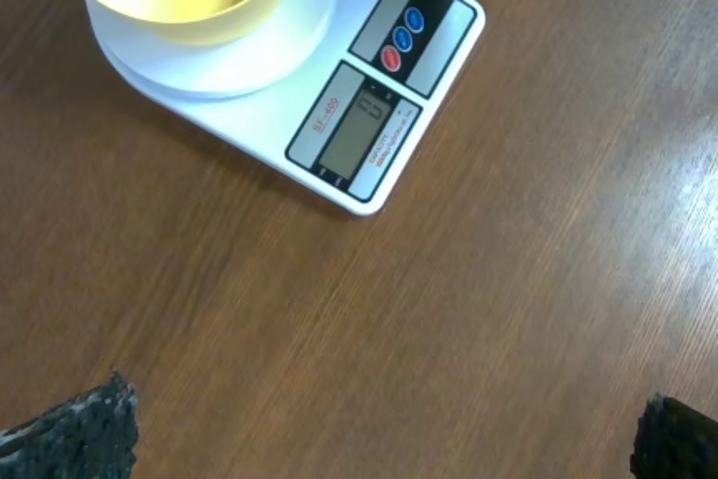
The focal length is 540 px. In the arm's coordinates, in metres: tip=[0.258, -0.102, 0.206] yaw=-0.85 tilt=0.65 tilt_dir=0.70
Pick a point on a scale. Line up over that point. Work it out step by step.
Scale: pixel (321, 93)
Spot straight below the gripper: (386, 361)
Gap right in the image ≈ -0.039 m
Gap up in the image ≈ 0.150 m
Image right, in the arm's axes = (cos(yaw), sin(yaw)) = (cos(-0.85), sin(-0.85)) = (0.660, -0.751)
Image up, in the arm's axes = (-sin(yaw), cos(yaw)) = (0.751, 0.660)
Move = gap right × image right + gap up × image up = -0.039 × (0.660, -0.751) + 0.150 × (0.751, 0.660) = (0.087, 0.128) m
Target = tip + move = (0.258, -0.102) + (0.087, 0.128) = (0.345, 0.026) m
Length of the move = √(0.087² + 0.128²) = 0.155 m
Lined up before moving (within 0.02 m)? 0.155 ≥ 0.02, so no
